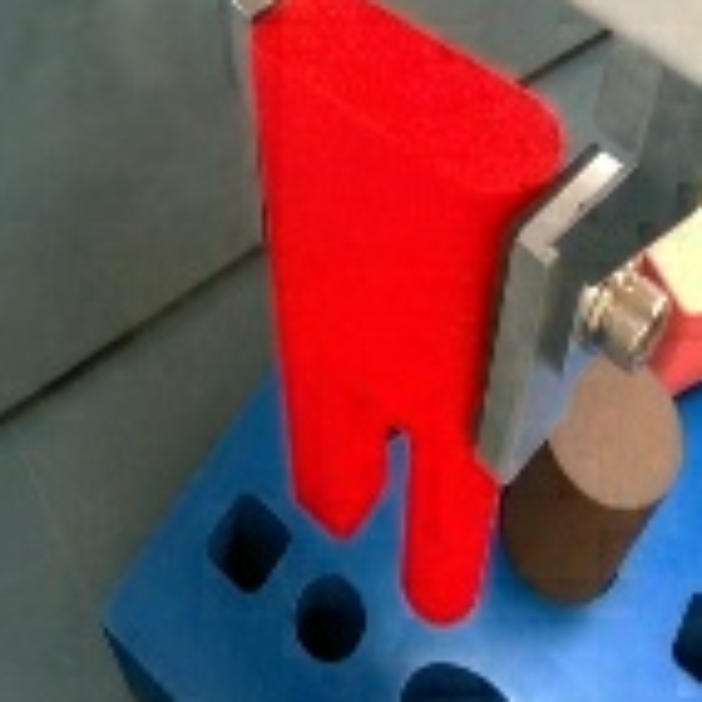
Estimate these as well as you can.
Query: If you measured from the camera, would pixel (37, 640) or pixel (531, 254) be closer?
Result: pixel (531, 254)
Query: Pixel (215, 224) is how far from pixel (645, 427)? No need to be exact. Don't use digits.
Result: twenty-one centimetres
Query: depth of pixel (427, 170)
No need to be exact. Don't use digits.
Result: eleven centimetres
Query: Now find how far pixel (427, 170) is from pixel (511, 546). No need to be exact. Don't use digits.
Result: sixteen centimetres
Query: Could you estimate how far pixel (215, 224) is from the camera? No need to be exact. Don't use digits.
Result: thirty-five centimetres
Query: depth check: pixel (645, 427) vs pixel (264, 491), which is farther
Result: pixel (264, 491)
